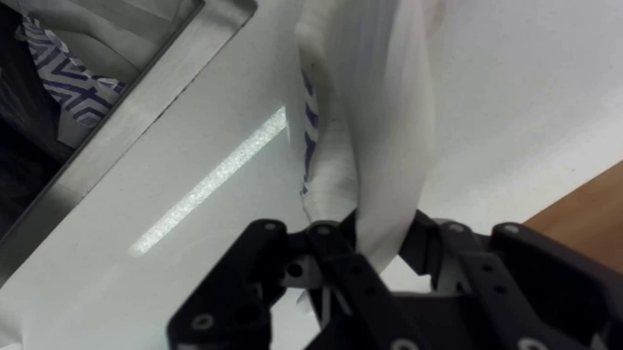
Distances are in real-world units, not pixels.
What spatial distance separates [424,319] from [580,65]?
150 mm

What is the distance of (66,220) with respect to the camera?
217 millimetres

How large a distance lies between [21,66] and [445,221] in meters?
0.451

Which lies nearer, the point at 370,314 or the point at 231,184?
the point at 370,314

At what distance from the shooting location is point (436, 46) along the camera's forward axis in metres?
0.163

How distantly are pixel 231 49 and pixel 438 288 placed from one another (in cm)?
13.7

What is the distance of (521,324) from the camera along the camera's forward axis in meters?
0.075

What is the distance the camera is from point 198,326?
0.083m

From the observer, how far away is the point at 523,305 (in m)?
0.082

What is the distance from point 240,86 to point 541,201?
17.4cm

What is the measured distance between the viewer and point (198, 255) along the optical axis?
0.228m

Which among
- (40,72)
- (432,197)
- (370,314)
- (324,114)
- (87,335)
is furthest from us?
(40,72)

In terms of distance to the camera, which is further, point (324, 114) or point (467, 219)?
point (467, 219)

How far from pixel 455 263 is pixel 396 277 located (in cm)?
12.3

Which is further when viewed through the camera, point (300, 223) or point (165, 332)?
point (300, 223)

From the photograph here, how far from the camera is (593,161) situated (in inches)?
7.28

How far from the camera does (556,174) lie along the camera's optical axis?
0.189 meters

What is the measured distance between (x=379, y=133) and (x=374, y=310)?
0.078 m

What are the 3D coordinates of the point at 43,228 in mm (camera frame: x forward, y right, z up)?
(218, -165, -32)

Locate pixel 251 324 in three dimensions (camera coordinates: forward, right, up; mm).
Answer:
(95, -17, -39)

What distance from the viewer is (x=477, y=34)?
160 millimetres

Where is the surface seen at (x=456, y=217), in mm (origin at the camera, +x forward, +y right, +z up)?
(206, 82, -23)

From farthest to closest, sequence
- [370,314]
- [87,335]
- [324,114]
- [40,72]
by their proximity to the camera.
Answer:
1. [40,72]
2. [87,335]
3. [324,114]
4. [370,314]
